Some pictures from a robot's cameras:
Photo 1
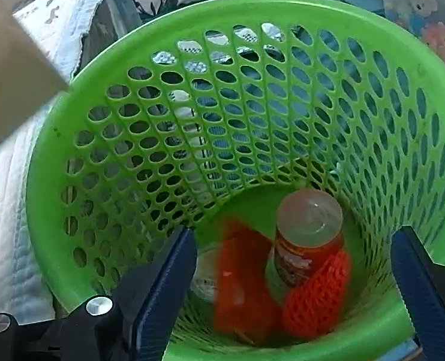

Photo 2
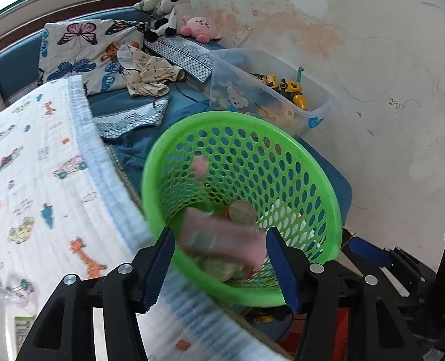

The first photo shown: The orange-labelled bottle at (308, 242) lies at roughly 11.1 in from the camera.
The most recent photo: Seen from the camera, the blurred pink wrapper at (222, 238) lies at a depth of 10.5 in.
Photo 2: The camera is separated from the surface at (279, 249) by 3.8 in.
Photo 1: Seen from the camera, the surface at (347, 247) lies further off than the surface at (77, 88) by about 4.6 in.
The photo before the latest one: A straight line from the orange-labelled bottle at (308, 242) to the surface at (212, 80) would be 6.1 in long.
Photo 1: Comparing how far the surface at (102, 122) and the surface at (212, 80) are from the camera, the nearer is the surface at (102, 122).
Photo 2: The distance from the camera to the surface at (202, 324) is 5.5 in.
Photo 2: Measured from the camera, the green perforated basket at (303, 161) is 12.1 in away.
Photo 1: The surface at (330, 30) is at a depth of 9.9 in.
